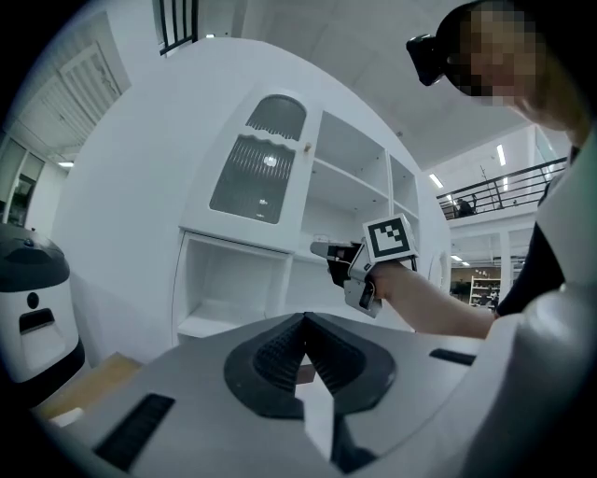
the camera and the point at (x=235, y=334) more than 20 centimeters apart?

no

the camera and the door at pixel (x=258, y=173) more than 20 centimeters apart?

yes

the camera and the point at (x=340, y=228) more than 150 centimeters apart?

no

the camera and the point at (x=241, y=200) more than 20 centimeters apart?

yes

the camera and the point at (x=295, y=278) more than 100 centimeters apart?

no

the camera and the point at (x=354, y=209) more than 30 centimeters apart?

yes

